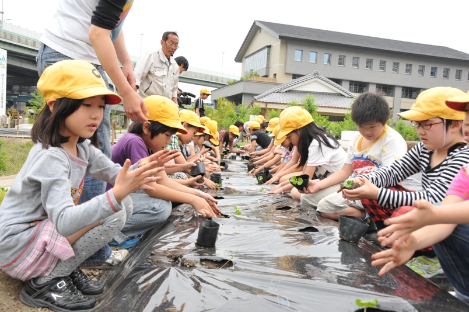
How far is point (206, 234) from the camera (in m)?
1.910
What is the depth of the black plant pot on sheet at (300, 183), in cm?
277.3
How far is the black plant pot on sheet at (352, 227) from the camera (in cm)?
203.1
